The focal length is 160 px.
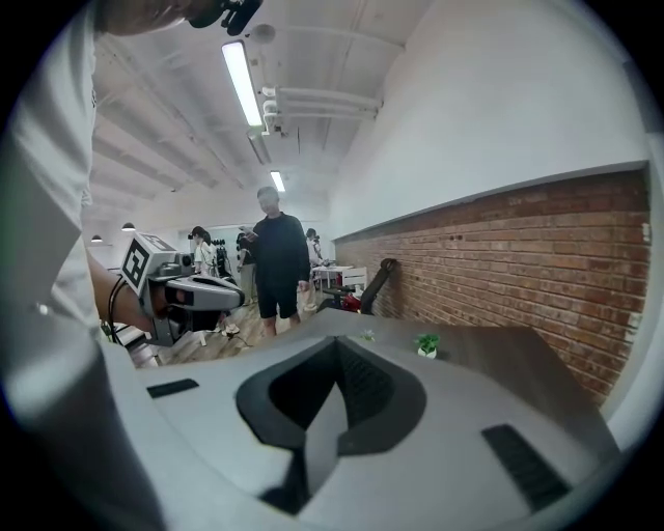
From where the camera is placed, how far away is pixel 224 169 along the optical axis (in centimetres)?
323.5

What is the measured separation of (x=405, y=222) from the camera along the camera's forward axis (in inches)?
59.71

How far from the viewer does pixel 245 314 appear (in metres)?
2.660

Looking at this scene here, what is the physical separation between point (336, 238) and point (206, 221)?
166.52 inches

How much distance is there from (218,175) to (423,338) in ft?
18.409

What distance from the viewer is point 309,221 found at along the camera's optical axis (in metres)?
5.109

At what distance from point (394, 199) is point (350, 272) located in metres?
1.193

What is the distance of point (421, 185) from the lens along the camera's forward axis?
3.430 ft

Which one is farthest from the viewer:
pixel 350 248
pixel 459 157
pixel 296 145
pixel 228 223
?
pixel 228 223

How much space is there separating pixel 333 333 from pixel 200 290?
0.646m

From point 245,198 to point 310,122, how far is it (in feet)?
11.696

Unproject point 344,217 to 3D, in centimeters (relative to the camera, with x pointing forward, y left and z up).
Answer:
(324.8, -16.6, 92.1)

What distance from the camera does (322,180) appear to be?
4229 millimetres

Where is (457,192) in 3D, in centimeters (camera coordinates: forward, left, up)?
(75.3, -71.6, 40.7)

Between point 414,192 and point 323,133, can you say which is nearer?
point 414,192

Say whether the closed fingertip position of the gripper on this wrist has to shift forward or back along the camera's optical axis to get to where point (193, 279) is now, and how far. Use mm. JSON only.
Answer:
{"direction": "forward", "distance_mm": 78}

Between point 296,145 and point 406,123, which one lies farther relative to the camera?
point 296,145

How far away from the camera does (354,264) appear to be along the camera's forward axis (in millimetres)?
3254

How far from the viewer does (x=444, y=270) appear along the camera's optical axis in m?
1.054

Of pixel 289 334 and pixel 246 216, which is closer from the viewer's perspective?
pixel 289 334

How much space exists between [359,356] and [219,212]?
5.884 metres

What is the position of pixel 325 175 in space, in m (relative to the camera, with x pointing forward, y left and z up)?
(3.928, 0.324, 2.304)

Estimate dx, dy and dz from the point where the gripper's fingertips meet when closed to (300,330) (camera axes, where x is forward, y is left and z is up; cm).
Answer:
(63.0, 17.9, -30.0)

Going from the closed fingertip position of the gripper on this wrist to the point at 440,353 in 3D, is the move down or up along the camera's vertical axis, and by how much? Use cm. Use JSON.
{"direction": "down", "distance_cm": 29.4}

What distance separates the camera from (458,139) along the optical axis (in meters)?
0.643

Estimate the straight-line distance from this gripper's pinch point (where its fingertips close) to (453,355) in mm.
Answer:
618

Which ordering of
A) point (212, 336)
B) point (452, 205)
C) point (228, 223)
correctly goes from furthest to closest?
point (228, 223)
point (212, 336)
point (452, 205)
